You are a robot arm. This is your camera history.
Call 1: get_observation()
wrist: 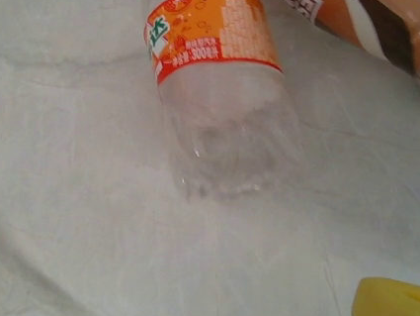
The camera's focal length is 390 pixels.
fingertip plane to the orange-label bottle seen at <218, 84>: 80 millimeters
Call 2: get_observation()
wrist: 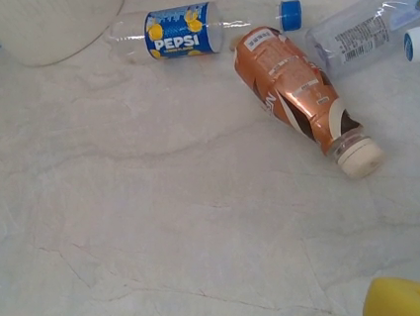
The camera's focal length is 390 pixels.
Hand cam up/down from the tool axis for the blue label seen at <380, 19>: up
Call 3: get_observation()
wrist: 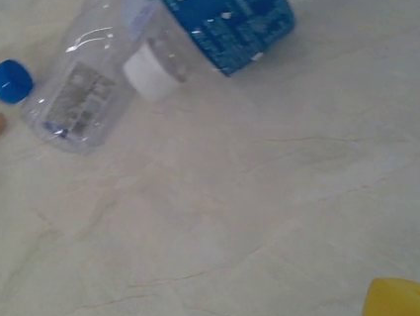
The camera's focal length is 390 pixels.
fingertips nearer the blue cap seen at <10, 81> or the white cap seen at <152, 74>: the white cap
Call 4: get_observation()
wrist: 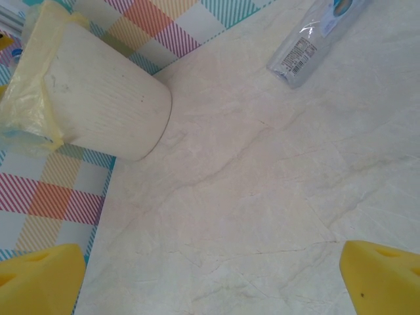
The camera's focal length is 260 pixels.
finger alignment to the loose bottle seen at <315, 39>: 138 millimeters to the right, 65 millimeters up
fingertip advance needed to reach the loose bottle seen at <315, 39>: 298 millimeters
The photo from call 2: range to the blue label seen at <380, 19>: 339 millimeters
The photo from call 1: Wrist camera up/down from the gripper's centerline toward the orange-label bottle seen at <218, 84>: up
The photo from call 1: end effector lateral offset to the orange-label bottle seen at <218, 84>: 20 millimeters to the right
